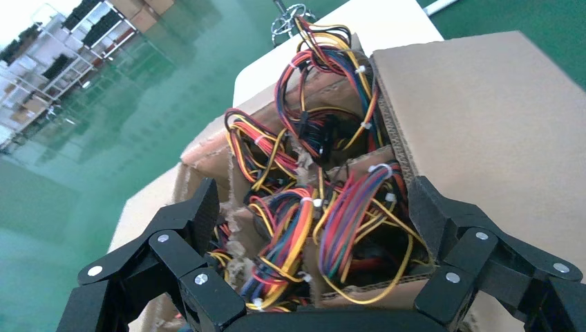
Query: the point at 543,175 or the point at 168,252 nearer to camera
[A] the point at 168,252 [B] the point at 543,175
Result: [A]
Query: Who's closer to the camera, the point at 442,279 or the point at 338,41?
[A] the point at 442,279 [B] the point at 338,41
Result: [A]
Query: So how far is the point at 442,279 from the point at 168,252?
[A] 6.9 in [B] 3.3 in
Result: [B]
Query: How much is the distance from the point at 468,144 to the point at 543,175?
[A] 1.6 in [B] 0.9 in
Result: [A]
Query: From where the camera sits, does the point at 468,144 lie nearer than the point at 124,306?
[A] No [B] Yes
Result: [A]
